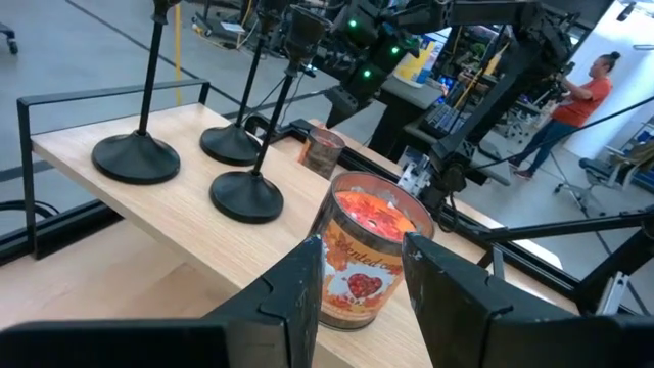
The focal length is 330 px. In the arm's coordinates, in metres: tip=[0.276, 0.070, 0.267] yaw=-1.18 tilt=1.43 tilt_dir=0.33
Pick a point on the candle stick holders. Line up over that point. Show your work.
Candle stick holders: at (246, 194)
Going straight down, the gripper lands: below the image
Offset right in the image ≈ -0.048 m
Offset up in the image ≈ 0.166 m
Image right, in the arm's axes = (cos(yaw), sin(yaw)) = (cos(-1.18), sin(-1.18)) = (0.381, -0.925)
Image up, in the arm's axes = (-sin(yaw), cos(yaw)) = (0.925, 0.381)
Move = offset right · image right + offset up · image up = -0.048 · (0.381, -0.925) + 0.166 · (0.925, 0.381) = (0.135, 0.108) m
Goal = tip + move = (0.276, 0.070) + (0.135, 0.108) = (0.411, 0.178) m
Length of the move = √(0.135² + 0.108²) = 0.173 m
Lined up to begin with (within 0.02 m)? 0.173 ≥ 0.02, so no
